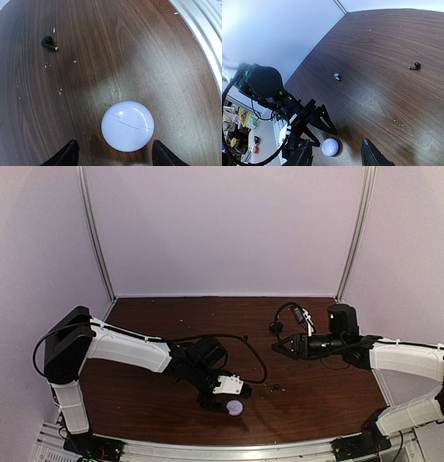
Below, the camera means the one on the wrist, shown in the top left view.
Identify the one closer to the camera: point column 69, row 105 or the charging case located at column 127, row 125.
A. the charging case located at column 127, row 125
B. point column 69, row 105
A.
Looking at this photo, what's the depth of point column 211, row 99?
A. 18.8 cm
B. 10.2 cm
B.
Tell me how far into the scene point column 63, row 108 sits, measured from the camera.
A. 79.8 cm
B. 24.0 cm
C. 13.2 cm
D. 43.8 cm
C.
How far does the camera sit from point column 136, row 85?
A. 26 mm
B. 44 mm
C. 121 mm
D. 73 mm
C.
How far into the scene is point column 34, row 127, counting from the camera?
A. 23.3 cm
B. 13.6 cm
B.
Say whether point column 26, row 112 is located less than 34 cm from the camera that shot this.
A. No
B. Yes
B.
